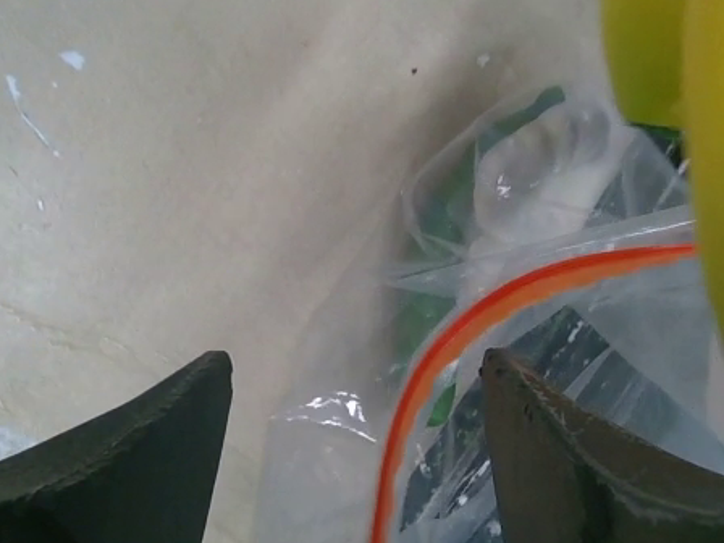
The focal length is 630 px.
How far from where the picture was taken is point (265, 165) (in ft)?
0.840

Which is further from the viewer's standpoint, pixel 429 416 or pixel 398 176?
pixel 429 416

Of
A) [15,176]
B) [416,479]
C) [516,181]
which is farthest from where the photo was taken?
[416,479]

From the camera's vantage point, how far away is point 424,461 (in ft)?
1.076

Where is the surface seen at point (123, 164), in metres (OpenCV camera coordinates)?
(-0.089, -0.040, 0.238)

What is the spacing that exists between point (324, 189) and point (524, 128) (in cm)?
10.2

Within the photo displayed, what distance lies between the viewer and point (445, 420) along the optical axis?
324mm

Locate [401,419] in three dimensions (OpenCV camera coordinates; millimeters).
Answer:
(20, 74, 317)

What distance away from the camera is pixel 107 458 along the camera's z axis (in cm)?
8.6

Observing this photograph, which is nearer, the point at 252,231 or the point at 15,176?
the point at 15,176

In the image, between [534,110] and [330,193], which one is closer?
[330,193]

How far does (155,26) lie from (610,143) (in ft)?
0.718

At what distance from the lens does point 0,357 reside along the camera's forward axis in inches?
9.60

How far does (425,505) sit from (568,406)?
25.1 centimetres

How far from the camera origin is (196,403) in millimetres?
119

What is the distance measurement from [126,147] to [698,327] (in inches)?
12.34

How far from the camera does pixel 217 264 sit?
26.2 cm

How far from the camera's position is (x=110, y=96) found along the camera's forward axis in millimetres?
229

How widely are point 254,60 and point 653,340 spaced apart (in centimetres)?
26.0

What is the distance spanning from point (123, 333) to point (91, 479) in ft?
0.621

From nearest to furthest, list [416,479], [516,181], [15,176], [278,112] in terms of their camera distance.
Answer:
[15,176]
[278,112]
[516,181]
[416,479]

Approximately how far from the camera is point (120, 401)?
266mm

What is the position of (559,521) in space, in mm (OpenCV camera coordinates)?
(27, 34, 85)
